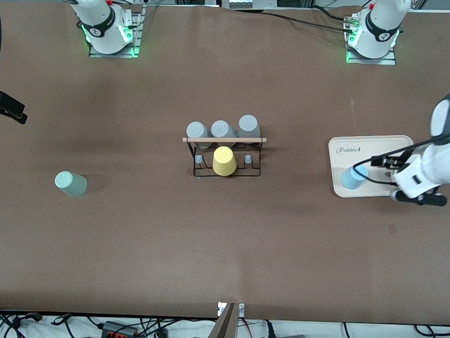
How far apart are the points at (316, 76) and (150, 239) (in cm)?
85.6
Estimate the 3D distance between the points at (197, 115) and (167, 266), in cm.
54.4
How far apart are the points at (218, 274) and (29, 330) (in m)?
0.590
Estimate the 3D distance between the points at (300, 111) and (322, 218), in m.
0.405
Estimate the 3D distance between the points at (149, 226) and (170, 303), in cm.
24.9
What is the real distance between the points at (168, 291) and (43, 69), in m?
0.987
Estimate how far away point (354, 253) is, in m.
1.022
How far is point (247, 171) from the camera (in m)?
1.111
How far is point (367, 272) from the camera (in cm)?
100.2
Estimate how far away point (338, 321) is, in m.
0.959
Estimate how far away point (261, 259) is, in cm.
101.9
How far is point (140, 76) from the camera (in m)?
1.238
